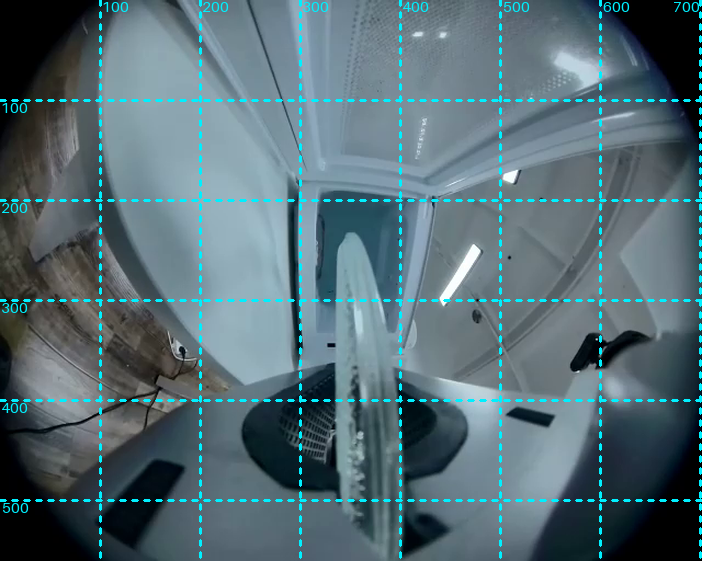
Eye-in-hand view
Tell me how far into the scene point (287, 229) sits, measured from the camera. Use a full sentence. Point (287, 229) appears at a camera distance of 26.0 cm.
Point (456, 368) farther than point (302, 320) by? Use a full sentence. Relative to the camera, point (456, 368) is deeper than point (302, 320) by 238.9 cm.
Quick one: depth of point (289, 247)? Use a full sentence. The camera sees point (289, 247) at a depth of 27.4 cm.
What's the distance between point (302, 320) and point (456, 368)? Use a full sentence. Point (302, 320) and point (456, 368) sit about 360.2 cm from each other.
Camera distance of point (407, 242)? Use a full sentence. Along the camera's viewing axis, point (407, 242) is 30.5 cm out.
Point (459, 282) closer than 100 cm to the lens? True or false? false
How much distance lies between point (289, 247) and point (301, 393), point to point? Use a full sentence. The real-world distance between point (289, 247) and point (301, 393) is approximately 25.0 cm.
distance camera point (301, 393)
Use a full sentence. The distance from the camera to point (301, 393) is 6.8 cm.
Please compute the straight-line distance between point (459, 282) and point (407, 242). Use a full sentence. The Euclidean distance from point (459, 282) to point (407, 242) measures 261.8 cm.
